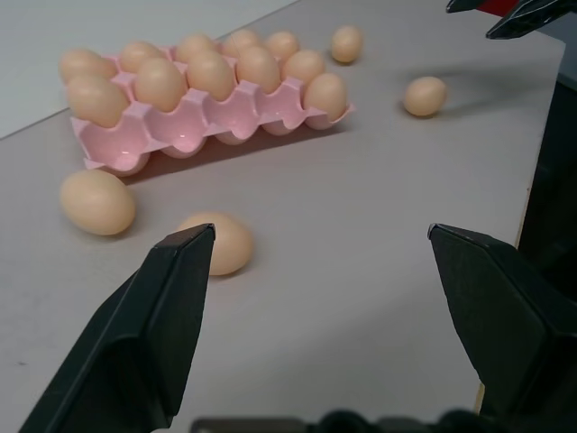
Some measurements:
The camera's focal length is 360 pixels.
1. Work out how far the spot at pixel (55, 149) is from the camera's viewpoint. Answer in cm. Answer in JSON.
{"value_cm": 27.9}
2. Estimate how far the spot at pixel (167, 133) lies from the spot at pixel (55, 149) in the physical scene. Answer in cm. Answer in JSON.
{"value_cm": 8.9}
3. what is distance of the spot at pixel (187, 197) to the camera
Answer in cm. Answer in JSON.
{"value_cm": 26.6}
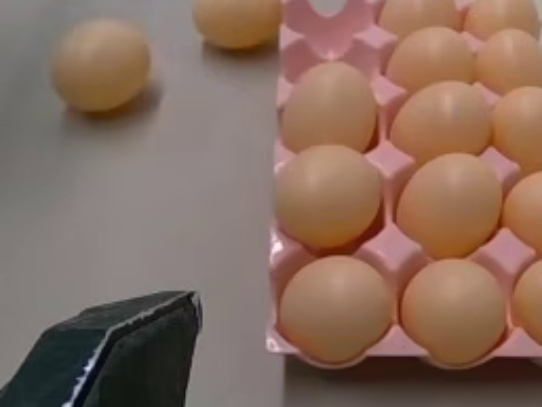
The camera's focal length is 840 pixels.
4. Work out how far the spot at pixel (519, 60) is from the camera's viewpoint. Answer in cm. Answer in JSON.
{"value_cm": 39.5}
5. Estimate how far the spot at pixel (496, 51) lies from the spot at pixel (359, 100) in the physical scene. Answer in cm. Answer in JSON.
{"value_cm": 8.2}
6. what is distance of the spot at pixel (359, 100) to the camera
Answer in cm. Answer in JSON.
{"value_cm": 36.7}
